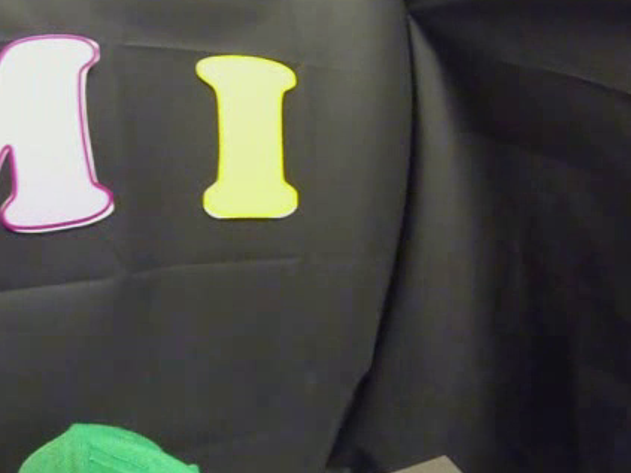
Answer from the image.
[request] What is the depth value of the spot at pixel (108, 111) in mm? No need to be exact.
[reply] ~608 millimetres.
[request] If you stretched a string from the spot at pixel (254, 142) straight to the spot at pixel (267, 114), how long would it be in mm? No need to be exact.
[reply] ~59 millimetres.
[request] The spot at pixel (267, 114) — depth in mm? No need to be exact.
[reply] ~757 millimetres.
[request] Distance of the spot at pixel (197, 149) from the lens in mm? No need to be exact.
[reply] ~700 millimetres.
[request] Compare the spot at pixel (99, 184) with the spot at pixel (254, 439): which one is closer to the camera?
[reply] The spot at pixel (99, 184).
[request] Distance of the spot at pixel (440, 263) from the lens in mm? No need to be exact.
[reply] ~908 millimetres.
[request] camera to the spot at pixel (254, 142) distance pls
Answer in mm. No need to be exact.
[reply] ~753 millimetres.
